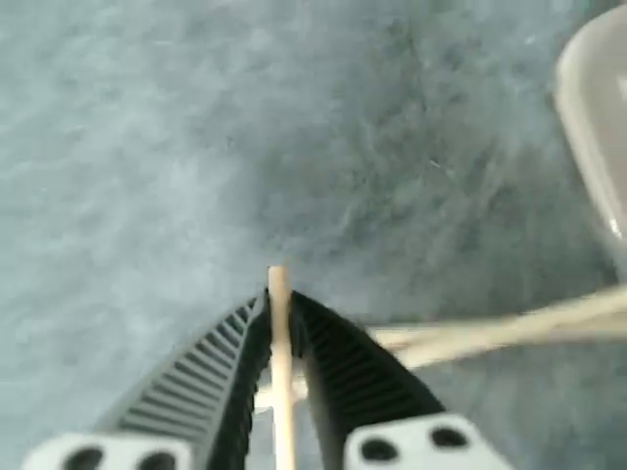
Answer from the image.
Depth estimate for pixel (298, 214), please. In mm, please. 149 millimetres.
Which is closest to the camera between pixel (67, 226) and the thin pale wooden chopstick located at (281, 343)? The thin pale wooden chopstick located at (281, 343).
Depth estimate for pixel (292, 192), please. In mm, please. 147 millimetres.
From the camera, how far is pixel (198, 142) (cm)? 15 centimetres.
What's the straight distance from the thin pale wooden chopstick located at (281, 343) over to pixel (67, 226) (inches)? 3 inches.
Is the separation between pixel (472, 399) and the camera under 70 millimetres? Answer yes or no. No.
